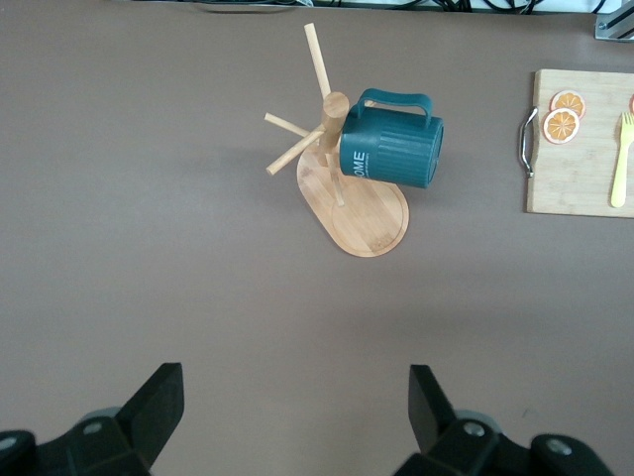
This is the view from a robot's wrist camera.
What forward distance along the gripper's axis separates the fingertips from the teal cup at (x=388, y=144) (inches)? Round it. Around 9 inches
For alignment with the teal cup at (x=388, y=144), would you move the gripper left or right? Right
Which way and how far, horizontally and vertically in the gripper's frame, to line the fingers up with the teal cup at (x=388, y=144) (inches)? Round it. 3 inches to the right / 6 inches up
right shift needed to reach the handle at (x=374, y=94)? Yes
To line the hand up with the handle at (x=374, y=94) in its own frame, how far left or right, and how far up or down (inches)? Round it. 3 inches to the right / 7 inches up
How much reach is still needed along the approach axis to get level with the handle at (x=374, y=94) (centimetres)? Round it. Around 24 centimetres
